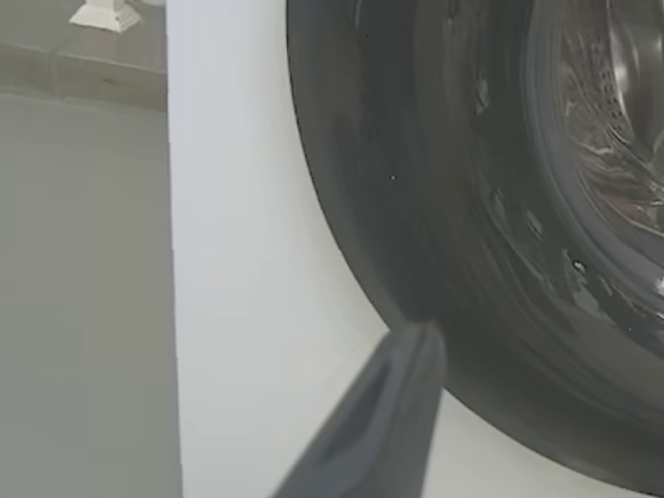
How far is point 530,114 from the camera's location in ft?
1.19

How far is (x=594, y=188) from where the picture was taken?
38.4 centimetres

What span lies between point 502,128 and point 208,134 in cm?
12.7

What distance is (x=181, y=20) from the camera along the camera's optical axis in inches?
14.45

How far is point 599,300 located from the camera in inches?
15.16

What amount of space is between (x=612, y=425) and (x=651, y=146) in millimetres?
143

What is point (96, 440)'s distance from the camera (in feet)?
2.39

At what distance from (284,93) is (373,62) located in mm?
52

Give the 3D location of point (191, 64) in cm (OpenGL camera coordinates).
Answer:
(-5.6, 7.7, -37.6)

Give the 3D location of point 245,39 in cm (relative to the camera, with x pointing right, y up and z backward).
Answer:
(-3.4, 8.6, -36.2)

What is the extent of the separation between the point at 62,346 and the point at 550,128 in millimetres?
569

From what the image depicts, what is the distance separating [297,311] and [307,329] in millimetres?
12

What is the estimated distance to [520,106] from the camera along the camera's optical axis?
0.36 m

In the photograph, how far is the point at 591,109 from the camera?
372 millimetres

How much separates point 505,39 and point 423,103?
0.04 metres

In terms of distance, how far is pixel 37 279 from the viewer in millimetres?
887

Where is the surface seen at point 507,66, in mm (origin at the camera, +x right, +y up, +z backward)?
(72, 78, -346)

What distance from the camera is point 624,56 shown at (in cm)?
36.2
